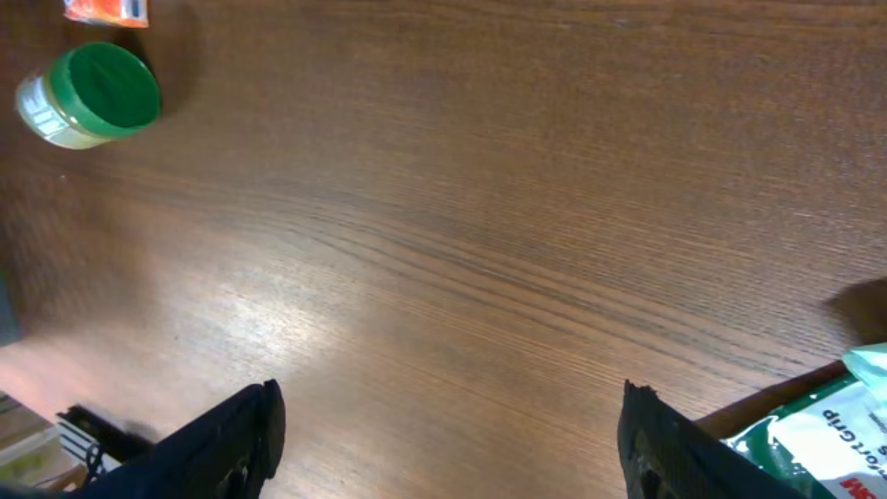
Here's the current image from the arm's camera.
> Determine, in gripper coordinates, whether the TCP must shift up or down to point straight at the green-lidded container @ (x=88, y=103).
up
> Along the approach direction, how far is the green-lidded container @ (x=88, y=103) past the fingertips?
10.6 in
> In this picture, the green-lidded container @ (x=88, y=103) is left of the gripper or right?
left
